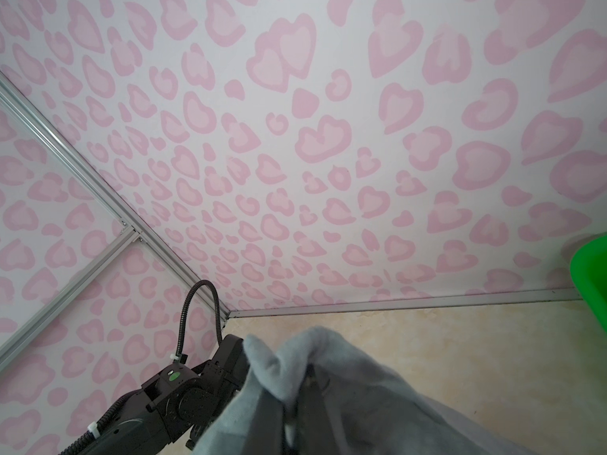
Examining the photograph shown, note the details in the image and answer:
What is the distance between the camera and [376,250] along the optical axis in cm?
54.9

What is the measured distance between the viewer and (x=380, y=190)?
1.527ft

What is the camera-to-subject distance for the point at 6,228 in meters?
0.534

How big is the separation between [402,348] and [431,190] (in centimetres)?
27.9

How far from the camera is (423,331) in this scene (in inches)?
20.32

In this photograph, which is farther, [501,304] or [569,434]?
[501,304]

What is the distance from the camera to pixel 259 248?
2.175 ft

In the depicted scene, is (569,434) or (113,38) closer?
(569,434)

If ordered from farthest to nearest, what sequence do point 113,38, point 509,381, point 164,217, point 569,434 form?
point 164,217 → point 113,38 → point 509,381 → point 569,434

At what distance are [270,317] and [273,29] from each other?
63.9 cm

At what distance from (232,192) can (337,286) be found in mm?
325

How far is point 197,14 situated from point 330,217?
1.241 ft

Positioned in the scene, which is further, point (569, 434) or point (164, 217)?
point (164, 217)

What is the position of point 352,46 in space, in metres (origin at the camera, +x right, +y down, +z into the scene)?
(0.063, -0.222, 0.354)

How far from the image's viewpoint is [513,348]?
1.407 ft

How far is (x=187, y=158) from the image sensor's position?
55.8cm

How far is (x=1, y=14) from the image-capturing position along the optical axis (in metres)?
0.473

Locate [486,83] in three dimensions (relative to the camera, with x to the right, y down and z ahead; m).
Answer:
(0.220, -0.163, 0.337)

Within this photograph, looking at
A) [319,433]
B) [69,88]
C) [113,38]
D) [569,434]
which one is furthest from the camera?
[69,88]

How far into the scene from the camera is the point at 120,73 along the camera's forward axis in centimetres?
48.3

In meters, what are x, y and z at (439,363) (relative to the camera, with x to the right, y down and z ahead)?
(0.228, 0.215, 0.463)

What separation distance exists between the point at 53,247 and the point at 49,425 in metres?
0.361

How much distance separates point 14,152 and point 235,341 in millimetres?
659
